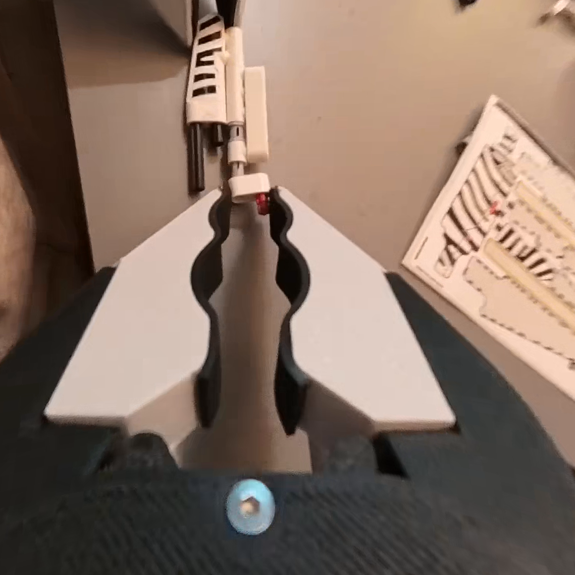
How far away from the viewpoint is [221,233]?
0.397 feet

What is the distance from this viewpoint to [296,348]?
78mm

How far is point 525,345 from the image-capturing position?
0.687ft

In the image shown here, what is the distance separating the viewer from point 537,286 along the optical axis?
214mm

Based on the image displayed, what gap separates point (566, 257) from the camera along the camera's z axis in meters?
0.221

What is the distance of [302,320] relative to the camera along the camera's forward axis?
8.3 cm

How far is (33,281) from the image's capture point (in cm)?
15.6

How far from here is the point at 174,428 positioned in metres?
0.073

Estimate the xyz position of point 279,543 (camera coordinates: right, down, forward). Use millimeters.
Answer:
(-1, 29, 52)

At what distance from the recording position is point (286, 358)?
77 mm
